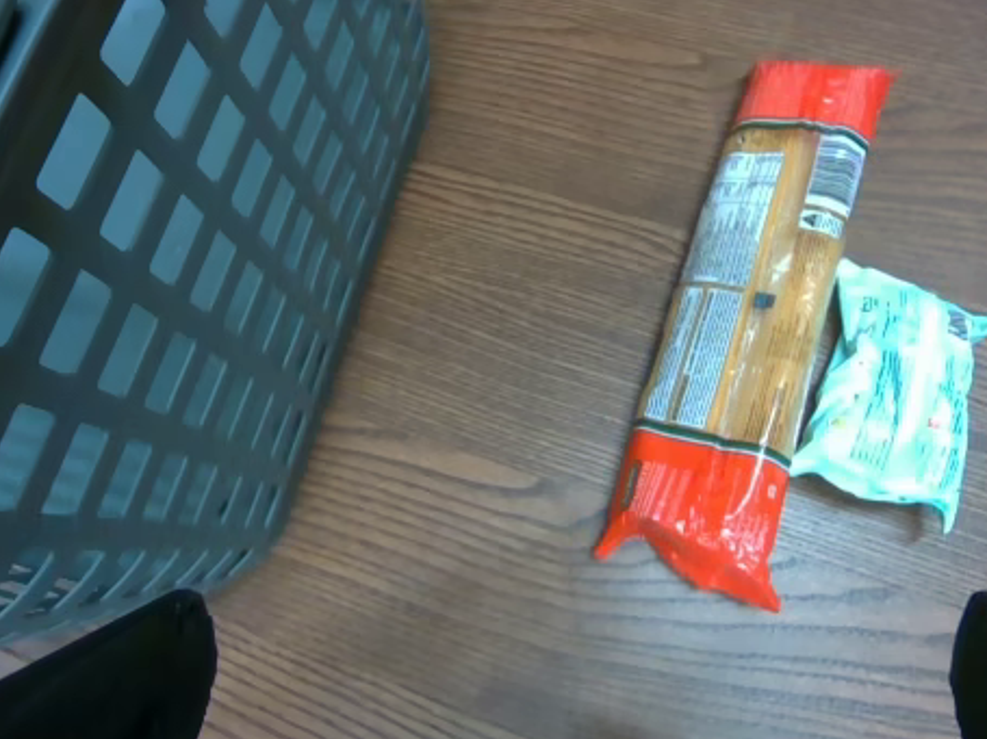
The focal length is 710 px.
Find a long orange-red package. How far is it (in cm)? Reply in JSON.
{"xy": [706, 467], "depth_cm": 32.9}
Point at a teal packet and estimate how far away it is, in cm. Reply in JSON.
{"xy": [883, 445], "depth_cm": 33.4}
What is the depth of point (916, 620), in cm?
33.9
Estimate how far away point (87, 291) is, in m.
0.177
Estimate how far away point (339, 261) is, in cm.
34.3
